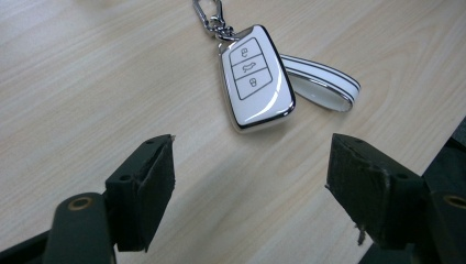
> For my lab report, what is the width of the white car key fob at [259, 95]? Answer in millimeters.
Approx. 37 millimeters
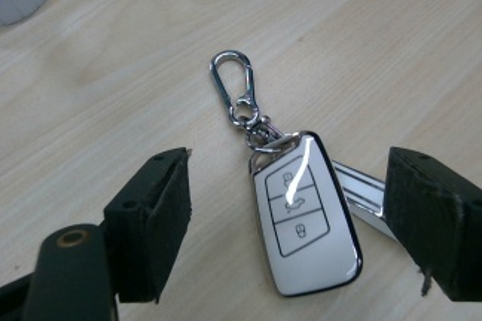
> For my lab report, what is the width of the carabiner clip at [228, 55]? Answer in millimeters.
Approx. 18 millimeters
